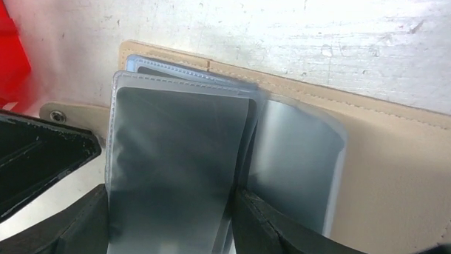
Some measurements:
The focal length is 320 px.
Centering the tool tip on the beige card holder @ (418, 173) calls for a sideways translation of 8.2 cm right.
